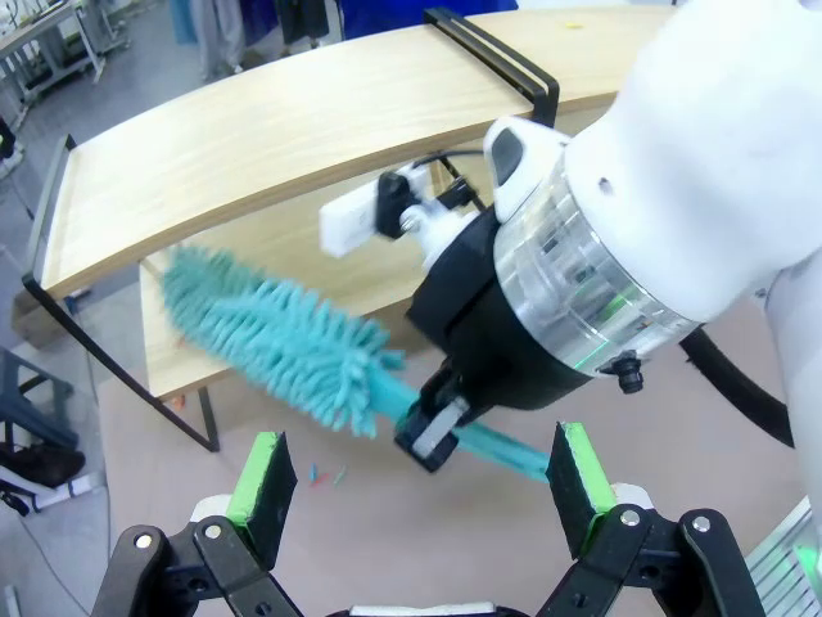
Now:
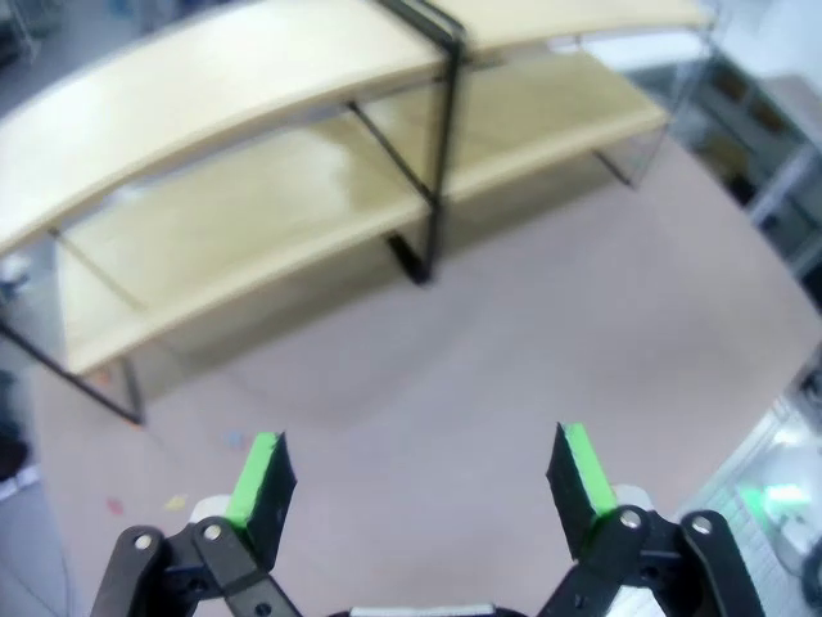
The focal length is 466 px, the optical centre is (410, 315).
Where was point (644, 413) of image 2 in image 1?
[710, 470]
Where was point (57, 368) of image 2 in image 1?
[135, 387]
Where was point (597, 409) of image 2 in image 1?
[667, 465]
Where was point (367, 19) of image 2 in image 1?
[467, 74]
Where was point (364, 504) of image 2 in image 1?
[432, 546]
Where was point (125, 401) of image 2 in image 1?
[201, 428]
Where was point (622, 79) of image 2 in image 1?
hidden
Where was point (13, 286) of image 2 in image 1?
[82, 300]
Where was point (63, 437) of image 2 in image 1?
[131, 456]
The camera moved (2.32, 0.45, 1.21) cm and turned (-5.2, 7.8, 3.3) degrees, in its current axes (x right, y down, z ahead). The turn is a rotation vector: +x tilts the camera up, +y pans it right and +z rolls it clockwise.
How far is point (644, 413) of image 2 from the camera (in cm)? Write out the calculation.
Same point in image 1: (710, 470)
Lens distortion: too large to triangulate
Depth by eye: about 54.2 cm
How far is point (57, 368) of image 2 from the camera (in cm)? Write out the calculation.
Same point in image 1: (135, 387)
Lens distortion: too large to triangulate
Depth by eye: about 34.4 cm
